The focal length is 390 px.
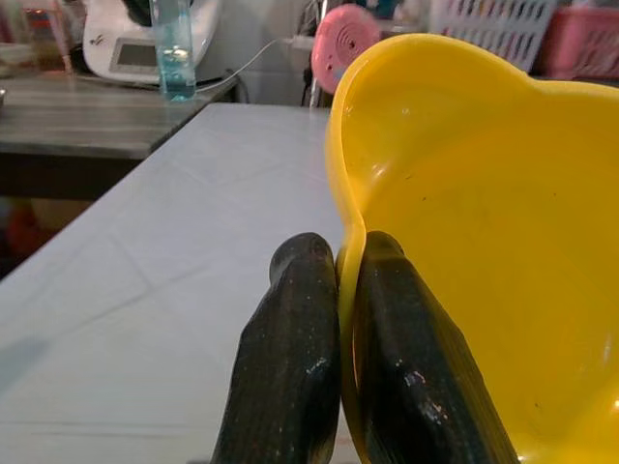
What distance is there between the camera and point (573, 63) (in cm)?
77.2

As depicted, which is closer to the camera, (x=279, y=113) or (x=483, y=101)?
(x=483, y=101)

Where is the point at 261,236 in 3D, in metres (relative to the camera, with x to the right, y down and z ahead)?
(-0.038, 0.009, 0.314)

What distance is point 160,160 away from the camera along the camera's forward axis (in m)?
0.463

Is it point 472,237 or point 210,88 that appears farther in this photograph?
point 210,88

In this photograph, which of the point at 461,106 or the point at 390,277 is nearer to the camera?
the point at 390,277

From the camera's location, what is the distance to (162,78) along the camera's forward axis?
2.474 feet

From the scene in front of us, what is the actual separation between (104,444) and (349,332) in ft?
0.454

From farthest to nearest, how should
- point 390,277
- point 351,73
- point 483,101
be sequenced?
point 483,101 > point 351,73 > point 390,277

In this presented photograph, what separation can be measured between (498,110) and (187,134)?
0.516 metres

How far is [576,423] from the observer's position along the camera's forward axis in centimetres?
13.1

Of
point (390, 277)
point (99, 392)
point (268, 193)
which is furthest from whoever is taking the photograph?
point (268, 193)

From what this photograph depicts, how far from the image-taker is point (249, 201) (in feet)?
1.217

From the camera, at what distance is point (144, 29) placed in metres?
0.859

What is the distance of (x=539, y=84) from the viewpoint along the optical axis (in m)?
0.111

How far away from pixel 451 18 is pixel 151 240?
0.683m

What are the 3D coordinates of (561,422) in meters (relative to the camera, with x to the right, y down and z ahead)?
(0.085, 0.067, 0.131)

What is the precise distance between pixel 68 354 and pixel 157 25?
0.693 metres

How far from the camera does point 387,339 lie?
6.0cm

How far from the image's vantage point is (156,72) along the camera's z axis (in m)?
0.834

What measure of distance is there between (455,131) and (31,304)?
24.1 centimetres

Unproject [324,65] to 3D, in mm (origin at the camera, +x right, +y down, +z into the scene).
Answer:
(27, -285, 697)

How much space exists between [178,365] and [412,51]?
0.576 feet
